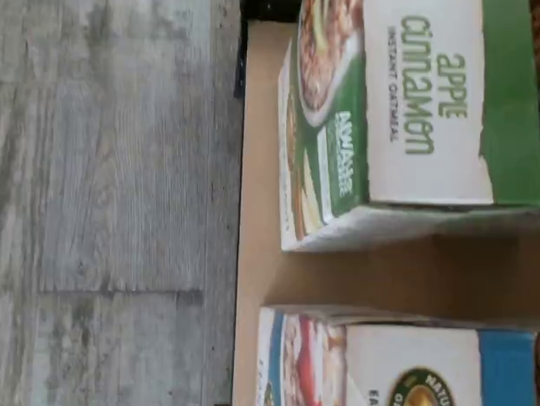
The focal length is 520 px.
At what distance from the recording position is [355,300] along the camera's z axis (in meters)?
0.361

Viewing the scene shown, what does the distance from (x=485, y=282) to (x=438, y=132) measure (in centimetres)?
23.5

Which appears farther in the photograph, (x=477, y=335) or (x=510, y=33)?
(x=510, y=33)

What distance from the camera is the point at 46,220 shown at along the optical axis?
43.5cm

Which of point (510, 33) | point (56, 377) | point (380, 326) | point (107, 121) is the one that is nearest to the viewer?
point (380, 326)

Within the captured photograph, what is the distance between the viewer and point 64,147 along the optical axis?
0.448m

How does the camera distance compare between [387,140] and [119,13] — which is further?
[119,13]

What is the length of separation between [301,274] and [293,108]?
12.7 cm

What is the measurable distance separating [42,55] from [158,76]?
0.333ft

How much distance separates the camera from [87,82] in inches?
18.12

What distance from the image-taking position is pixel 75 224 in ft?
1.430

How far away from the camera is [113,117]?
0.456 metres

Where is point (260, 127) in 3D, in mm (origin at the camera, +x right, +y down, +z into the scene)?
(-7, -55, 378)

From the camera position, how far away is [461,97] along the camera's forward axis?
0.175m

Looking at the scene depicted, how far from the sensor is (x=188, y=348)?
0.422 meters

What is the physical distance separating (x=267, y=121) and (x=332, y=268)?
4.54 inches

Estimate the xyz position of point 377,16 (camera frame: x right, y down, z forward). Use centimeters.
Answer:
(3.6, -6.2, 17.6)

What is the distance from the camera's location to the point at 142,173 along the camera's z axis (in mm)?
448

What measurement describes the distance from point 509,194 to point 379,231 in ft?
0.207

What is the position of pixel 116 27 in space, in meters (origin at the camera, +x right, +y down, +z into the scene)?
(-0.136, -0.156, 0.471)

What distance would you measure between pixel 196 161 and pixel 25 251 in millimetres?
156

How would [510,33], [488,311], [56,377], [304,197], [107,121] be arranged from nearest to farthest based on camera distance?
[510,33]
[304,197]
[488,311]
[56,377]
[107,121]

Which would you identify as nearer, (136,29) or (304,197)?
(304,197)
